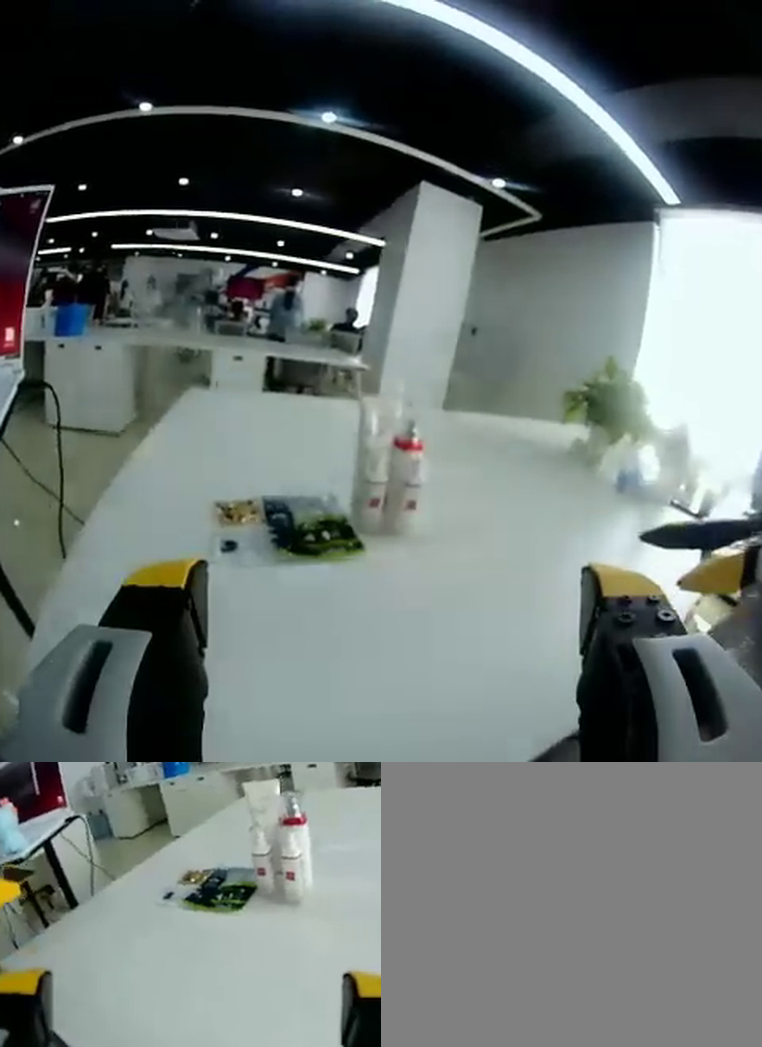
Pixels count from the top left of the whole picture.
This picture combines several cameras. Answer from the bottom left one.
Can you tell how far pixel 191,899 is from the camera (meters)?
0.508 meters

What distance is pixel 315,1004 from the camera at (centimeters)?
25.9 centimeters

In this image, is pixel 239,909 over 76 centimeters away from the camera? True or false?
false

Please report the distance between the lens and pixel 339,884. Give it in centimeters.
42.1 centimeters

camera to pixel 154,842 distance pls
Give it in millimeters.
3360 millimeters

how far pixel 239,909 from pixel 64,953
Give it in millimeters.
310 millimeters

